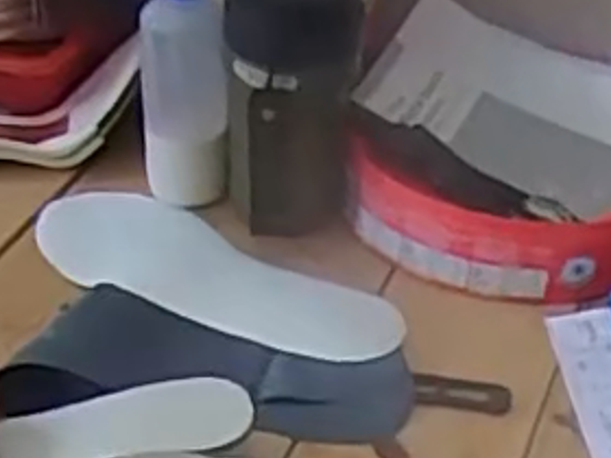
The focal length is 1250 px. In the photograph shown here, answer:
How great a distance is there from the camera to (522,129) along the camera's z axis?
89.9cm

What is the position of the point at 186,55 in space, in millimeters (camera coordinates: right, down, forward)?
(-77, -112, 807)

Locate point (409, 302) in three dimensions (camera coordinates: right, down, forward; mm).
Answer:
(70, 49, 842)

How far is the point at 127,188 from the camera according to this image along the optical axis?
897 mm

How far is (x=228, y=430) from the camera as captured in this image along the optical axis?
66.9 centimetres

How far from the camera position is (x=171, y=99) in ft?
2.737

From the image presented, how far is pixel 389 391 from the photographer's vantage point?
737 millimetres

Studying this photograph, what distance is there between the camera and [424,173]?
32.44 inches

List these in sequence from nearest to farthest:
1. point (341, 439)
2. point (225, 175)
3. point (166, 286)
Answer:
point (341, 439) < point (166, 286) < point (225, 175)

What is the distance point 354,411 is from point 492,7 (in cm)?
36.3

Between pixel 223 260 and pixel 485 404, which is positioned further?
pixel 223 260

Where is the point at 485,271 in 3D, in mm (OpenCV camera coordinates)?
(117, 28, 812)

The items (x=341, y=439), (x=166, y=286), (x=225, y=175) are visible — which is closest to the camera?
(x=341, y=439)

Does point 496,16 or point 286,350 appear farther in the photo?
point 496,16

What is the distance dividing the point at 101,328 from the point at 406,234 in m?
0.214

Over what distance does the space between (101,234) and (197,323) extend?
0.108 metres

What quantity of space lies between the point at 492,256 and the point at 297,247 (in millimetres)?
133

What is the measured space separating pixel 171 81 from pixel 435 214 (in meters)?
0.194

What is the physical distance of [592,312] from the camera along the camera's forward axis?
802 mm

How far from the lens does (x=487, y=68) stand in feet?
3.024

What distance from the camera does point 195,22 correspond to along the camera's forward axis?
2.604 feet

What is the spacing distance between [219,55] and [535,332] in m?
0.276

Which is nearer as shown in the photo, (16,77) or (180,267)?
(180,267)
